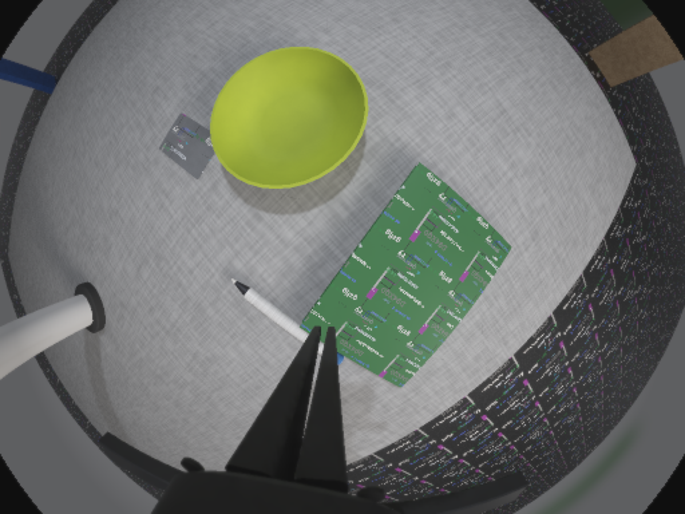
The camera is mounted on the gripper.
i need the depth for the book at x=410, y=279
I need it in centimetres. 23.2 cm.
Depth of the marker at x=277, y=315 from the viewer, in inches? 9.6 in.
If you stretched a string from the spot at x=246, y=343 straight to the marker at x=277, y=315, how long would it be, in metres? 0.066 m.
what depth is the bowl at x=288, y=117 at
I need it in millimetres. 221 mm.
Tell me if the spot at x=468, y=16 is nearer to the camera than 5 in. No.
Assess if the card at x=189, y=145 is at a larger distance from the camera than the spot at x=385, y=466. No.
